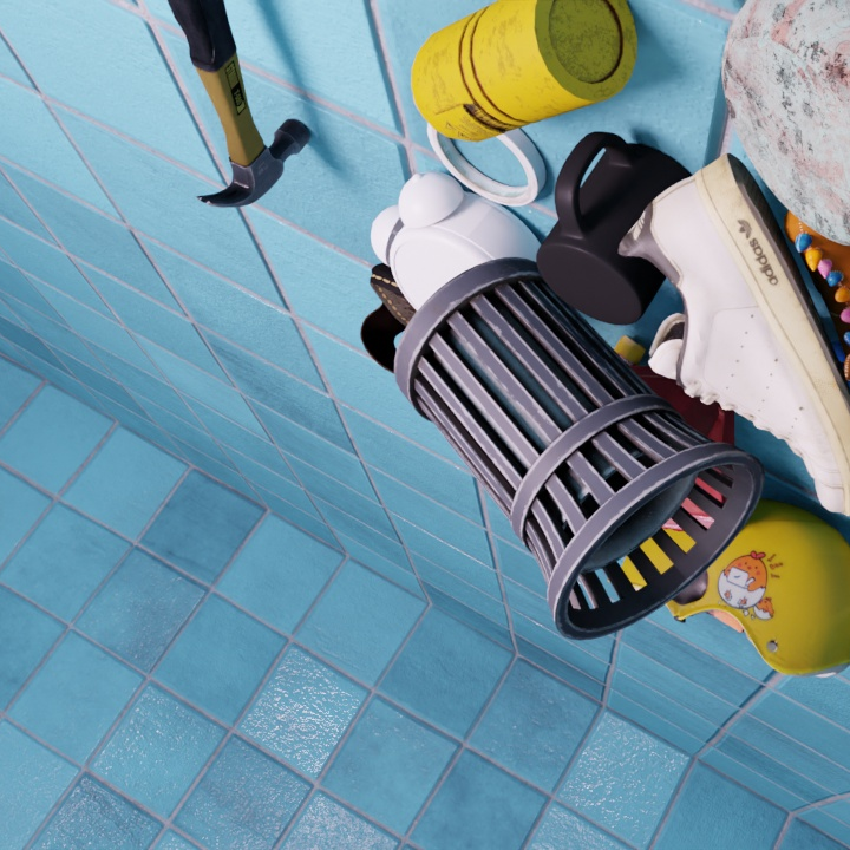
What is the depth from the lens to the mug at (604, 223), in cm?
68.3
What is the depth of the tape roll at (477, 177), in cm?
77.3
